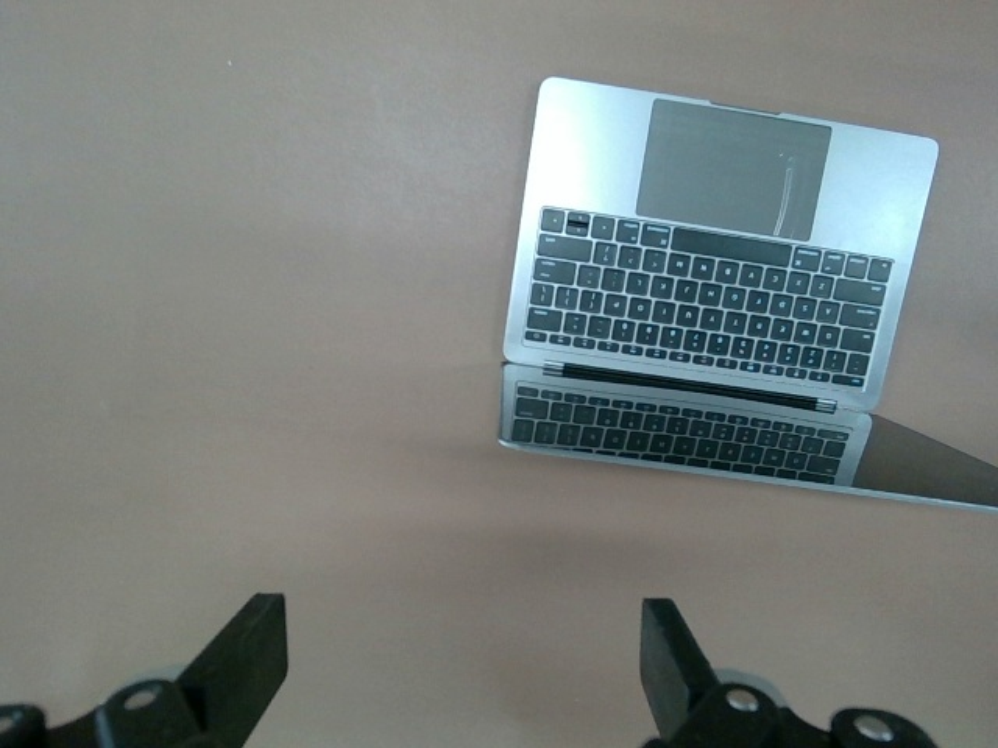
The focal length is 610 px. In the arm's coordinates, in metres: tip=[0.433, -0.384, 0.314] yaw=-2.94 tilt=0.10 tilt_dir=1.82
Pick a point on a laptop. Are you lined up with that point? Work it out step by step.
Laptop: at (714, 253)
Spot straight below the gripper: (488, 382)
Error right in the image ~ 0.175 m
Error up in the image ~ 0.096 m
Image right, in the arm's axes = (cos(yaw), sin(yaw)) = (cos(-2.94), sin(-2.94)) = (-0.980, -0.200)
Image up, in the arm's axes = (-sin(yaw), cos(yaw)) = (0.200, -0.980)
Move = error right * image right + error up * image up = 0.175 * (-0.980, -0.200) + 0.096 * (0.200, -0.980) = (-0.152, -0.129) m
Target = tip + move = (0.433, -0.384) + (-0.152, -0.129) = (0.281, -0.513) m
Distance to move = sqrt((-0.152)**2 + (-0.129)**2) = 0.199 m
Lined up (within 0.02 m)? 0.199 >= 0.02, so no
